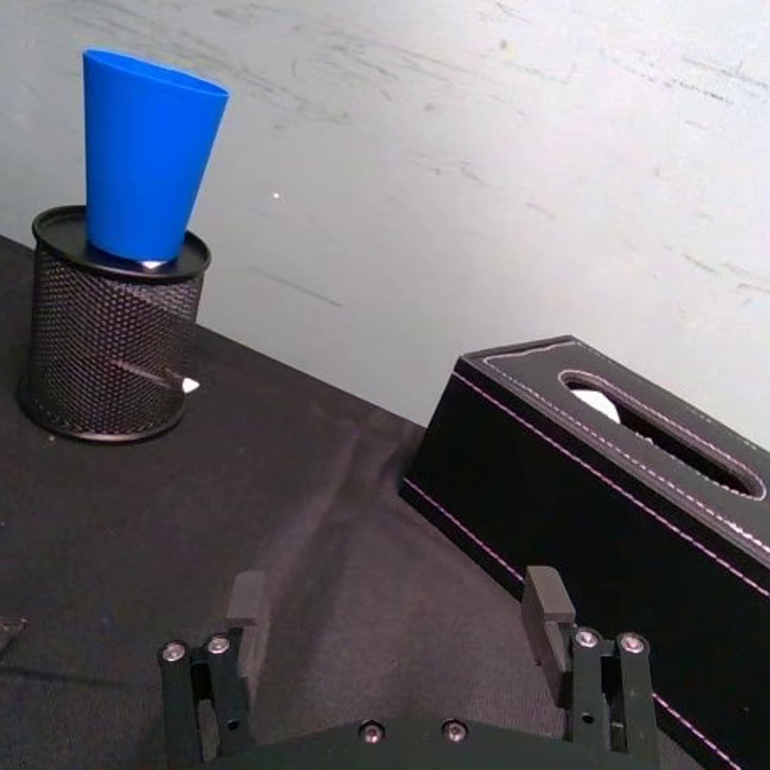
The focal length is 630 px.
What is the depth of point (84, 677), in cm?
21.7
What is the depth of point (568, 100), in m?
0.557
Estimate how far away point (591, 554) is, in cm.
28.9
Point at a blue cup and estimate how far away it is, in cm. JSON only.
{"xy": [153, 116], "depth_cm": 25.8}
